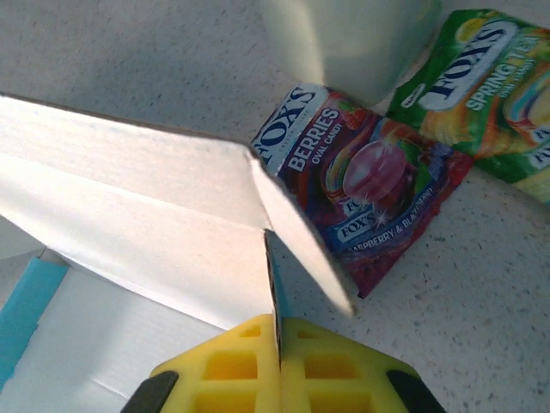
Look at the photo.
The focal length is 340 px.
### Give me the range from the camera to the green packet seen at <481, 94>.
0.243m

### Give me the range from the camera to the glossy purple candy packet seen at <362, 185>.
0.214m

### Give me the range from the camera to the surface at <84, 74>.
0.346m

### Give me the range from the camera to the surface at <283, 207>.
0.066m

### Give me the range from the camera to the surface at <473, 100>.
0.243m

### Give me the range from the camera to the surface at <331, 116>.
0.232m

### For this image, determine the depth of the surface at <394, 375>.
0.061m

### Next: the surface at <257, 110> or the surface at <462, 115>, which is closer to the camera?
the surface at <462, 115>

